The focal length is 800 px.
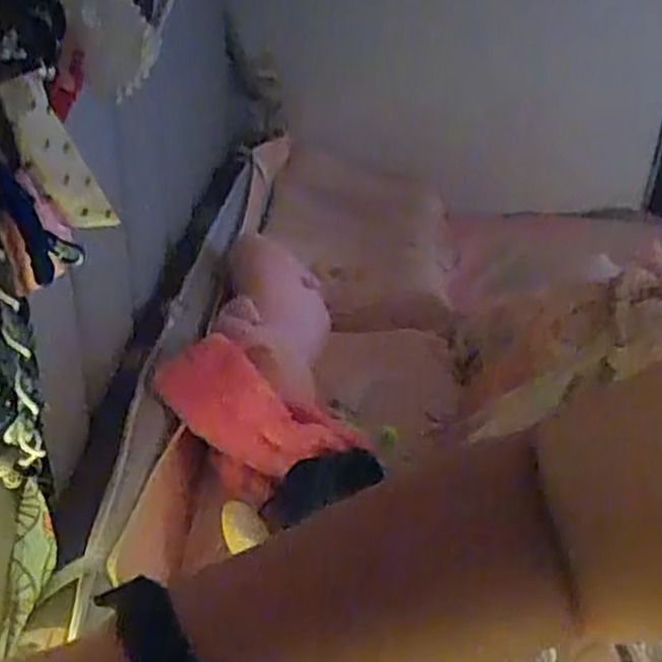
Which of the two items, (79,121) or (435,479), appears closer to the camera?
(435,479)

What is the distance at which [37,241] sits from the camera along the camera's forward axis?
18.45 inches

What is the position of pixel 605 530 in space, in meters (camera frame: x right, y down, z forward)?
(0.110, 0.081, 0.328)

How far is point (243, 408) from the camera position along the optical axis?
2.816ft

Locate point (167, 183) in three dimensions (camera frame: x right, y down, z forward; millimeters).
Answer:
(-222, -200, 1073)

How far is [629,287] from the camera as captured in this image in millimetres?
1017

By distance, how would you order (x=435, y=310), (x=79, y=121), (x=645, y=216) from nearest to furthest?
(x=79, y=121), (x=435, y=310), (x=645, y=216)

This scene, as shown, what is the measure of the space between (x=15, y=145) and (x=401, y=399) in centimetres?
78.8

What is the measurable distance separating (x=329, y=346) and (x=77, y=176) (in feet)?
2.395

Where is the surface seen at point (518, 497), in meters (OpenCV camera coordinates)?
(0.079, 0.071, 0.344)

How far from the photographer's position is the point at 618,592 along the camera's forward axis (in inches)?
12.70

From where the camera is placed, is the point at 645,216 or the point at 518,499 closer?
the point at 518,499

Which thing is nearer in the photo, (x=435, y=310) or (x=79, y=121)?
(x=79, y=121)

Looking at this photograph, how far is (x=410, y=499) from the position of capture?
0.347 metres

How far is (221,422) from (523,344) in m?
0.449

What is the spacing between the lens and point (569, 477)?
0.338m

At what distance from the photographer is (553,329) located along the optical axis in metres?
1.046

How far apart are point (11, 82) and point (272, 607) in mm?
329

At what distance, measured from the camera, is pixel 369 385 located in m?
1.156

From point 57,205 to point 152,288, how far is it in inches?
24.44

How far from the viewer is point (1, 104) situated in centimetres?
44.4

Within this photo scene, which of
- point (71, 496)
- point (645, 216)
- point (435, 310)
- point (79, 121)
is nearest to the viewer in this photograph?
point (71, 496)

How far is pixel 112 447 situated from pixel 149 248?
34.0 centimetres
